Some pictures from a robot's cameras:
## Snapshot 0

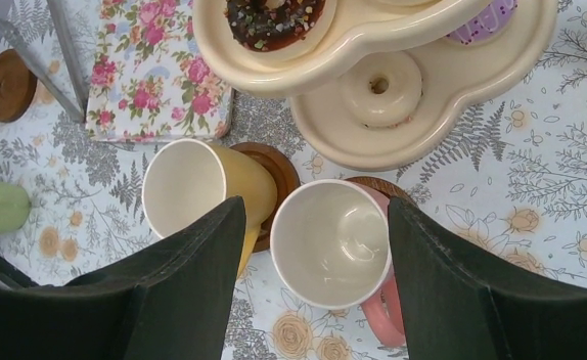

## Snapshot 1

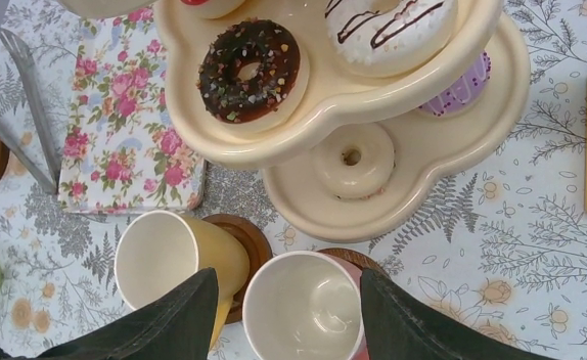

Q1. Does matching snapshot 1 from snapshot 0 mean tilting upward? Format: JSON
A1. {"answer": "yes"}

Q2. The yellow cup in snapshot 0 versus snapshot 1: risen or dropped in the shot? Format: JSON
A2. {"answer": "risen"}

